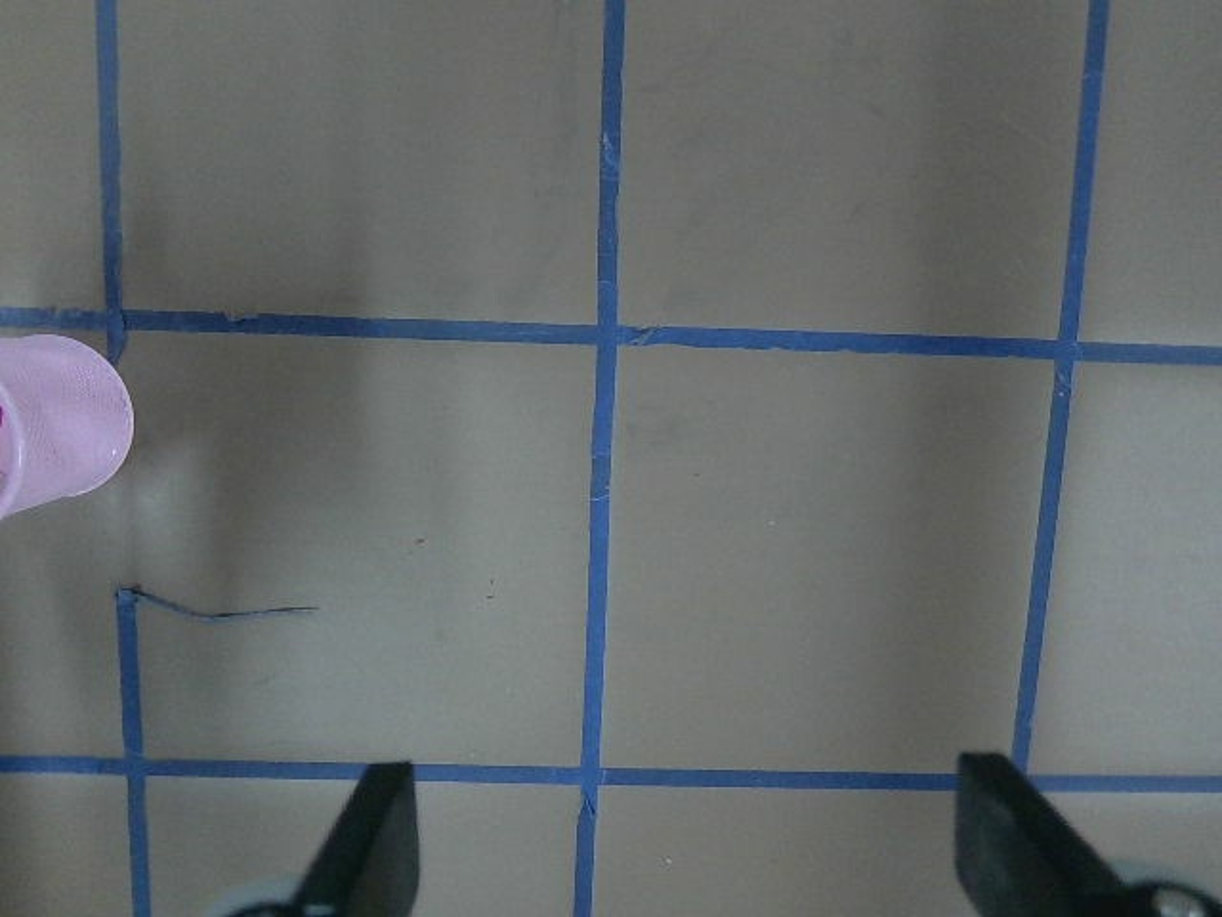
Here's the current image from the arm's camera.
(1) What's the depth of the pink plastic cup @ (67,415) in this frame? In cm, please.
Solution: Approximately 38.6 cm.
